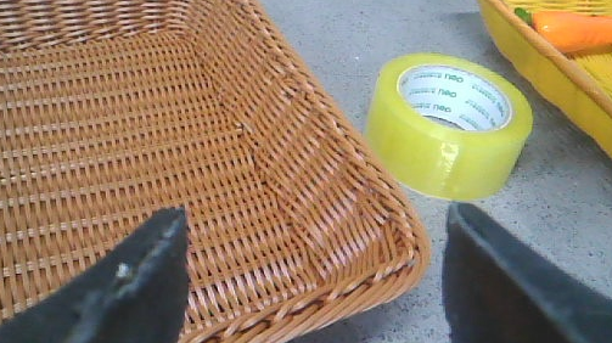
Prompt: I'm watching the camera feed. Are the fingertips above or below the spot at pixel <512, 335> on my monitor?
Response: above

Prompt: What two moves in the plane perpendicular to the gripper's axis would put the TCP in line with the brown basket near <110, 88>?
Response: left 13.5cm, down 6.1cm

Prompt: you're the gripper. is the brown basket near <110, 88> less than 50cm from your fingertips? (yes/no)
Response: yes

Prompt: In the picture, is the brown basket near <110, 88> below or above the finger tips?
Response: above

